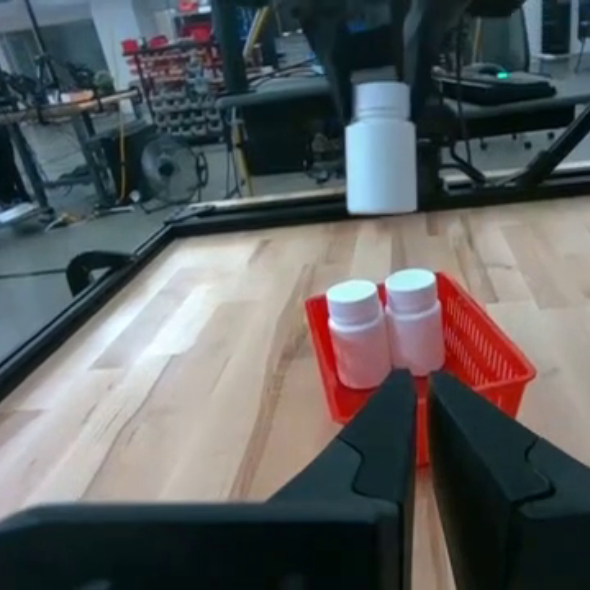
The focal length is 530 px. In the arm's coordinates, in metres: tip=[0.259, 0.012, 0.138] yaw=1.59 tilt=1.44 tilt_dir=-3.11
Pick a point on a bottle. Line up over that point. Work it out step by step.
Bottle: pixel (412, 304)
Going straight down, the gripper lands: below the image
Gap right in the image ≈ 0.005 m
Gap up in the image ≈ 0.243 m
Image right, in the arm's axes = (cos(yaw), sin(yaw)) = (cos(1.59), sin(1.59)) = (-0.019, 1.000)
Image up, in the arm's axes = (-sin(yaw), cos(yaw)) = (-1.000, -0.019)
Move = gap right × image right + gap up × image up = 0.005 × (-0.019, 1.000) + 0.243 × (-1.000, -0.019) = (-0.243, 0.000) m
Goal = tip + move = (0.259, 0.012) + (-0.243, 0.000) = (0.016, 0.012) m
Length of the move = √((-0.243)² + 0.000²) = 0.243 m
Already lined up (within 0.02 m)? 0.243 ≥ 0.02, so no
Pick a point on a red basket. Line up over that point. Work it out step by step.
Red basket: pixel (489, 363)
Going straight down, the gripper lands: below the image
Gap right in the image ≈ 0.050 m
Gap up in the image ≈ 0.197 m
Image right, in the arm's axes = (cos(yaw), sin(yaw)) = (cos(1.59), sin(1.59)) = (-0.019, 1.000)
Image up, in the arm's axes = (-sin(yaw), cos(yaw)) = (-1.000, -0.019)
Move = gap right × image right + gap up × image up = 0.050 × (-0.019, 1.000) + 0.197 × (-1.000, -0.019) = (-0.198, 0.046) m
Goal = tip + move = (0.259, 0.012) + (-0.198, 0.046) = (0.061, 0.058) m
Length of the move = √((-0.198)² + 0.046²) = 0.203 m
Already lined up (within 0.02 m)? 0.203 ≥ 0.02, so no
